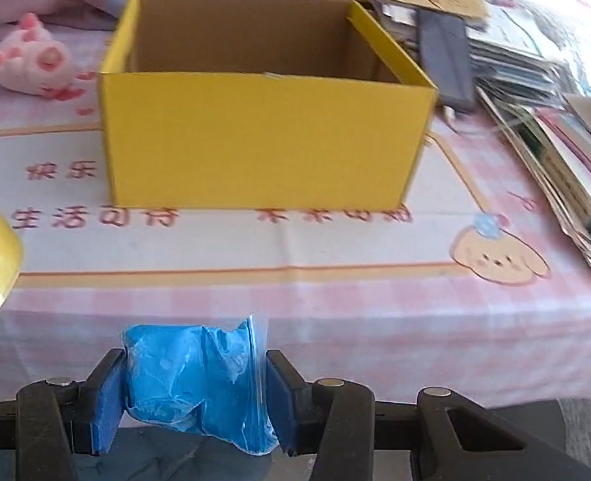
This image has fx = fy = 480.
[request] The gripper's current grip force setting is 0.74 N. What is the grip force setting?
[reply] 0.74 N
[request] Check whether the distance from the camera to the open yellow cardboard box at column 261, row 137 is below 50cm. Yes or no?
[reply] Yes.
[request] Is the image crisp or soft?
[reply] The image looks somewhat soft, with a hazy, washed-out look toward the top right.
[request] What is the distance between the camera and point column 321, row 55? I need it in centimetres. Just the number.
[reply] 51.9
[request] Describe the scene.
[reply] A gripper holds a blue plastic-wrapped packet in front of a table covered with a pink and white cloth printed with red characters and a cartoon face. An open yellow box stands on the table, with a pink toy at the left. Stacks of papers and a dark phone-like object are at the upper right.
